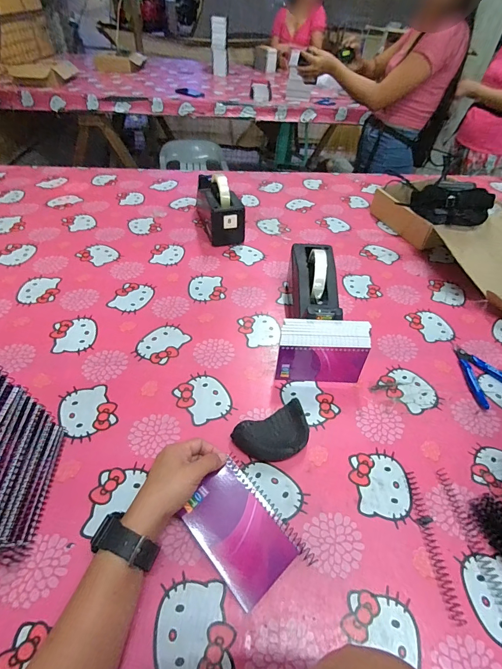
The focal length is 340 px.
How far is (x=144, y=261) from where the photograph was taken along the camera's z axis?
735mm

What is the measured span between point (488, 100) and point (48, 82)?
2219mm

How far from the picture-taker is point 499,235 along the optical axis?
30.55 inches

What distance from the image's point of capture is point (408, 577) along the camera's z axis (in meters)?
0.368

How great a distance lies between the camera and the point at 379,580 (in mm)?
365

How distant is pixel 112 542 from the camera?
322mm

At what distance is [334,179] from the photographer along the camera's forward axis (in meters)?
1.086

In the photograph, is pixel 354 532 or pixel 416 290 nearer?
pixel 354 532

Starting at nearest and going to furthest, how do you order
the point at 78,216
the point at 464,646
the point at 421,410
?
the point at 464,646
the point at 421,410
the point at 78,216

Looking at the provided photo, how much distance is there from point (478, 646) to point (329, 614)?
144 mm

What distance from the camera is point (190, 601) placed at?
35.0cm

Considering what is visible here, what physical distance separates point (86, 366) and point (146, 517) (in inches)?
11.25

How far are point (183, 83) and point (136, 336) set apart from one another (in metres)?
2.079

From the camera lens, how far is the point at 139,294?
0.662 m

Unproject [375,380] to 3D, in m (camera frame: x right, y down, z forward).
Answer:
(0.200, 0.073, 0.540)

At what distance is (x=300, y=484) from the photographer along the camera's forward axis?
1.409 feet

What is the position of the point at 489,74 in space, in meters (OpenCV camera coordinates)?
(1.207, -1.312, 1.659)

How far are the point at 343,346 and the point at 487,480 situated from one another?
24.9cm

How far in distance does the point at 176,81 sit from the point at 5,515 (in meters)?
2.405

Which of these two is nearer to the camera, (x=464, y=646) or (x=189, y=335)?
(x=464, y=646)

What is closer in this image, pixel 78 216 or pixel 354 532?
pixel 354 532

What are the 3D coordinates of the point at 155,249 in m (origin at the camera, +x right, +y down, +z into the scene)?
(-0.214, -0.193, 0.766)

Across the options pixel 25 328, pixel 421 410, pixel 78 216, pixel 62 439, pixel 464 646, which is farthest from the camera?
pixel 78 216
